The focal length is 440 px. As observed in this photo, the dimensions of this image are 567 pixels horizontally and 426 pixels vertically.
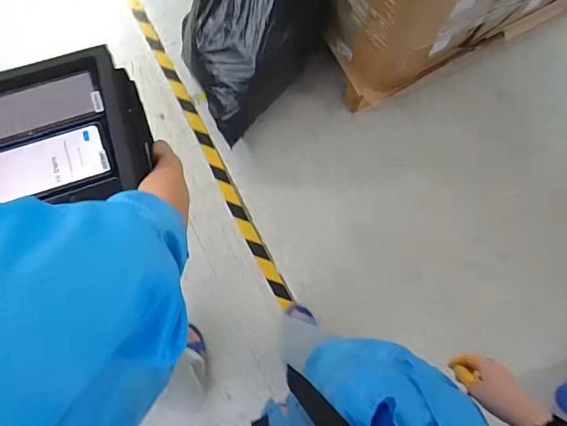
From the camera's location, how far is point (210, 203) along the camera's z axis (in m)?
1.524

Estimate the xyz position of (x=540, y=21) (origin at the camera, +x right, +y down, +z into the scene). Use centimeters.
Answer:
(116.7, -87.3, 207.4)

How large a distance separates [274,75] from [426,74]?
1.826ft

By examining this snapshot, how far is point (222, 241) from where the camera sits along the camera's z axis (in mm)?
1488

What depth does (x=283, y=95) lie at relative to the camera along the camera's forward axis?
66.43 inches

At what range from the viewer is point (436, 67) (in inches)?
66.07

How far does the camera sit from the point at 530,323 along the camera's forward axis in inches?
54.79

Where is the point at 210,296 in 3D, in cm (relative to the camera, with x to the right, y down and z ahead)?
(-24.4, 27.6, 144.2)

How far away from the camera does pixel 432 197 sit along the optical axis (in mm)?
1528

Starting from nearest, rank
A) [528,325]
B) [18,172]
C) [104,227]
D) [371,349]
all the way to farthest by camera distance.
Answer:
[104,227] < [18,172] < [371,349] < [528,325]

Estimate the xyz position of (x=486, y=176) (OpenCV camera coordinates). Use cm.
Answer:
(64.6, -11.9, 145.7)

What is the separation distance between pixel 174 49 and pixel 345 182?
2.784ft

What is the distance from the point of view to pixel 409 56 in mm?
1469

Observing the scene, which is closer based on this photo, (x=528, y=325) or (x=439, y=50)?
(x=528, y=325)

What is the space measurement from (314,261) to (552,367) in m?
0.766

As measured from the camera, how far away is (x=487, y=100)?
156.1 cm

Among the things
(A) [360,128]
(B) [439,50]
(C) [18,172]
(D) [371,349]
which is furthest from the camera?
(A) [360,128]

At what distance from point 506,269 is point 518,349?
10.09 inches

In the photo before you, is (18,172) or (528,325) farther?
(528,325)

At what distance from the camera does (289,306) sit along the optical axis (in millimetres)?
1442

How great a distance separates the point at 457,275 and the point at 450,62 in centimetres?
78.9

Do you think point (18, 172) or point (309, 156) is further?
point (309, 156)

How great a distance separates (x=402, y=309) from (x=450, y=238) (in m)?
0.285
